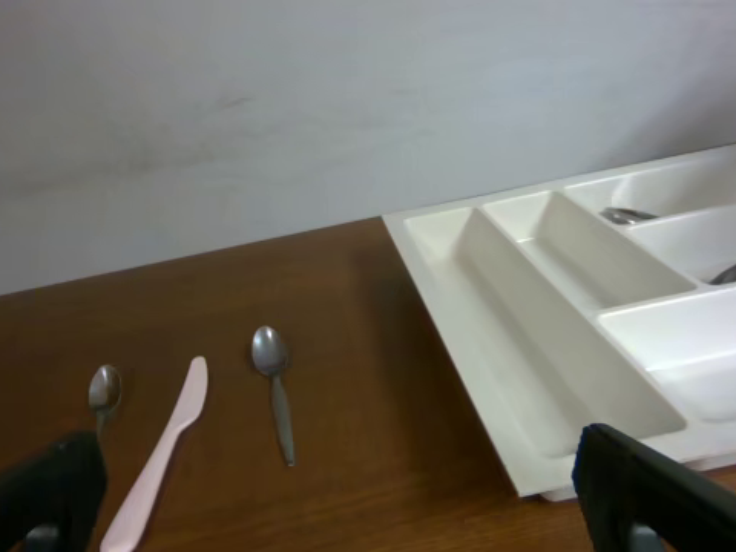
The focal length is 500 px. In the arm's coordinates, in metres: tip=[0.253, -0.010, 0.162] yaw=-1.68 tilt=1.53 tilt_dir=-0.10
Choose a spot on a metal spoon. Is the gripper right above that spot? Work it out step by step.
Metal spoon: pixel (269, 350)
Spot straight below the gripper: below the picture
Error right in the picture ≈ -0.085 m
Error up in the picture ≈ 0.255 m
Picture right, in the arm's axes = (cos(yaw), sin(yaw)) = (cos(-1.68), sin(-1.68)) = (-0.109, -0.994)
Picture up, in the arm's axes = (-sin(yaw), cos(yaw)) = (0.994, -0.109)
Move = error right × picture right + error up × picture up = -0.085 × (-0.109, -0.994) + 0.255 × (0.994, -0.109) = (0.263, 0.057) m
Goal = tip + move = (0.253, -0.010) + (0.263, 0.057) = (0.516, 0.047) m
Length of the move = √(0.263² + 0.057²) = 0.269 m
Lined up (within 0.02 m)? 0.269 ≥ 0.02, so no
